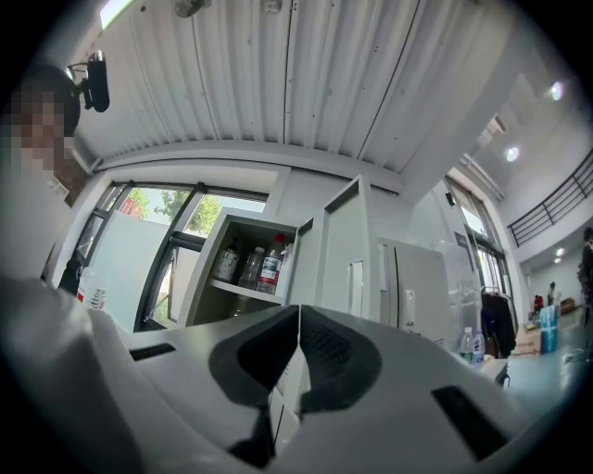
* **door position in the image:** (338, 260)
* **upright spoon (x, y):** No upright spoon in view
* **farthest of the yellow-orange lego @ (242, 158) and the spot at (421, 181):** Not in view
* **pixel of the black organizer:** Black organizer not found
